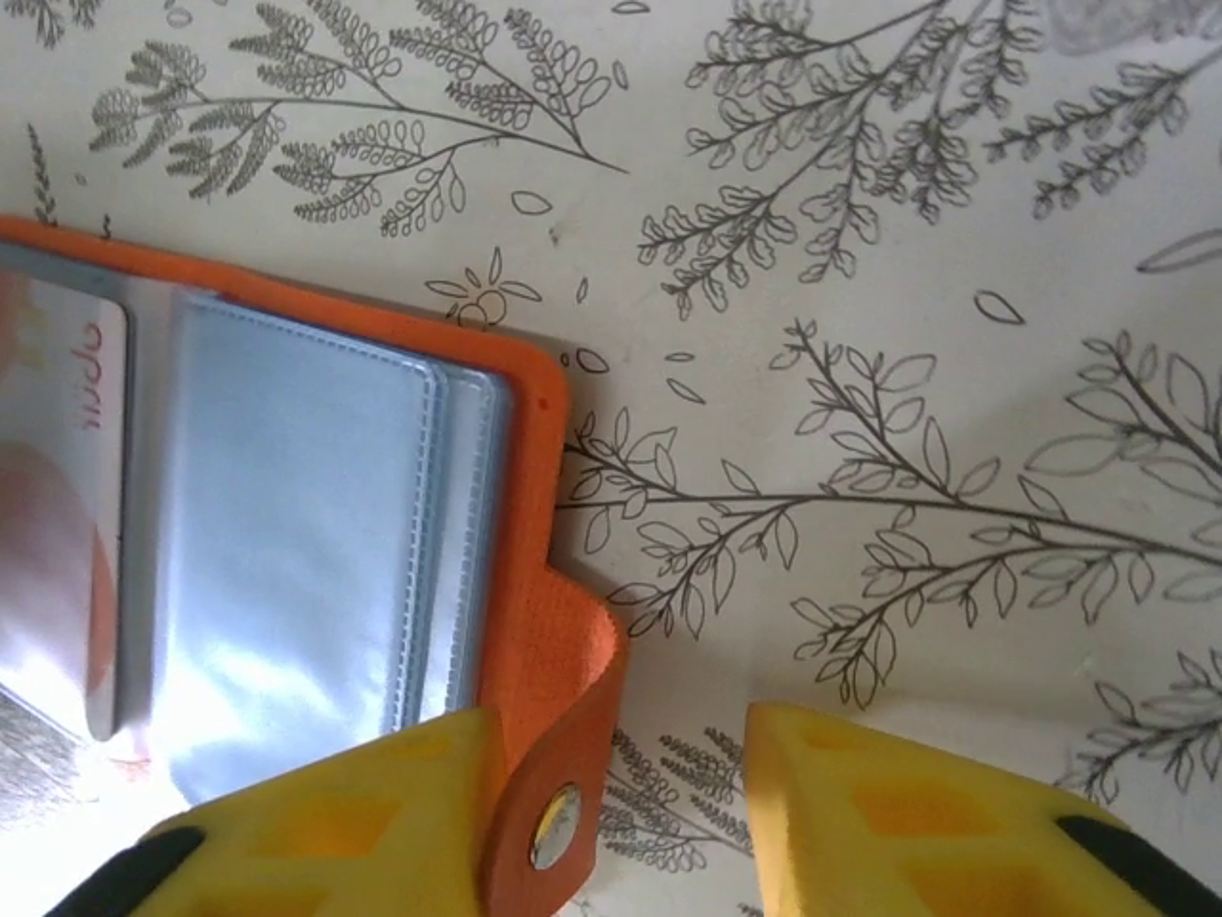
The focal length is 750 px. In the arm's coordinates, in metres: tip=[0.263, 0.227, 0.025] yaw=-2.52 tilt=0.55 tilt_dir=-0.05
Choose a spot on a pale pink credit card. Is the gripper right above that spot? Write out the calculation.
Pale pink credit card: at (62, 335)
Where the gripper would land: (665, 701)
Offset right in the picture ≈ -0.109 m
Offset up in the picture ≈ 0.054 m
Picture right, in the arm's axes = (cos(yaw), sin(yaw)) = (cos(-2.52), sin(-2.52)) = (-0.813, -0.582)
Picture up, in the arm's axes = (-sin(yaw), cos(yaw)) = (0.582, -0.813)
Move = offset right · picture right + offset up · picture up = -0.109 · (-0.813, -0.582) + 0.054 · (0.582, -0.813) = (0.120, 0.020) m
New position = tip + move = (0.263, 0.227) + (0.120, 0.020) = (0.383, 0.247) m
Distance to move = √(0.120² + 0.020²) = 0.122 m
Lined up (within 0.02 m)? 0.122 ≥ 0.02, so no
